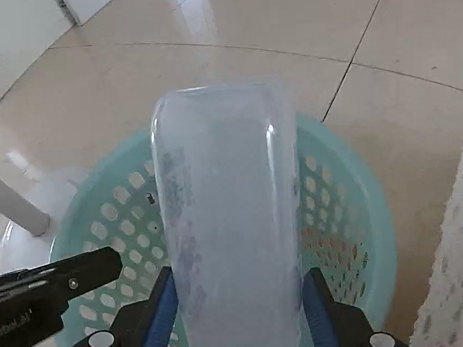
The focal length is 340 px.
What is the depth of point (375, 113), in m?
0.679
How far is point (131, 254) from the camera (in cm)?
34.0
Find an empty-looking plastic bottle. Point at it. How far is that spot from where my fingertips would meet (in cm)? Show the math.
Where the fingertips would meet: at (246, 290), depth ~ 12.9 cm
Empty-looking plastic bottle: at (224, 142), depth ~ 9.6 cm
Ahead = object depth - fingertip depth = 9.6 - 12.9 = -3.3 cm
Right of the fingertips ~ -0.7 cm
Down from the fingertips ~ -5.3 cm
Straight-line distance = sqrt(ahead**2 + right**2 + down**2) = sqrt((-3.3)**2 + (-0.7)**2 + (-5.3)**2) = 6.3 cm
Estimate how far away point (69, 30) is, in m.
1.514
